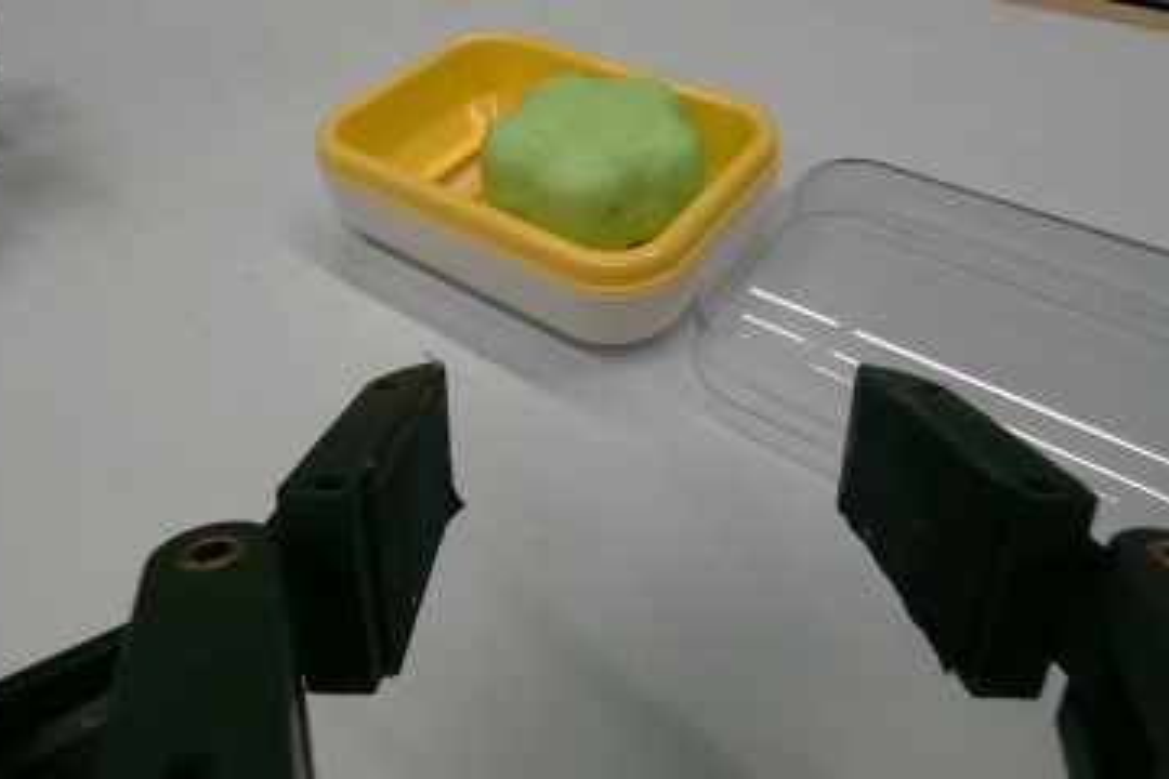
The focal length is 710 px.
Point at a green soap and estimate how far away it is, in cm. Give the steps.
Location: (595, 154)
Endpoints: (482, 162), (706, 162)
Size in the image = 706 − 482 = 224 px
Real size ≈ 6.3 cm
Distance = focal length × real size ÷ size in the image = 710 × 6.3 ÷ 224 = 20.0 cm
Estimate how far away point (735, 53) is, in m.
0.314
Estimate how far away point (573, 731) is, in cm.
14.1
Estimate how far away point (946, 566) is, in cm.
8.1
